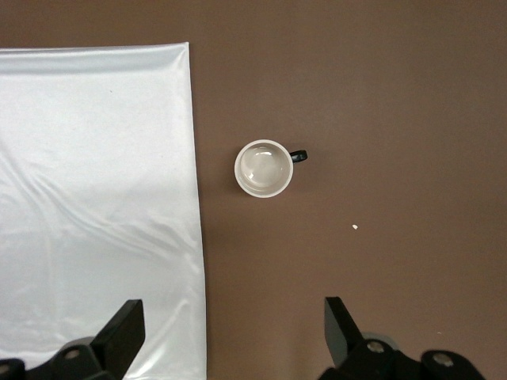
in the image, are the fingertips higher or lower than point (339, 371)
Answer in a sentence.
The fingertips are higher in the image.
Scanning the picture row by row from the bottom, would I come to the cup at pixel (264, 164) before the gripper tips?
No.
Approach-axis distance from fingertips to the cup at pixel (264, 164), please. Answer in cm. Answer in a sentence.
Projected onto the approach axis, the distance from the fingertips to the cup at pixel (264, 164) comes to 42.6 centimeters.
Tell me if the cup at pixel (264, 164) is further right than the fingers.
Yes
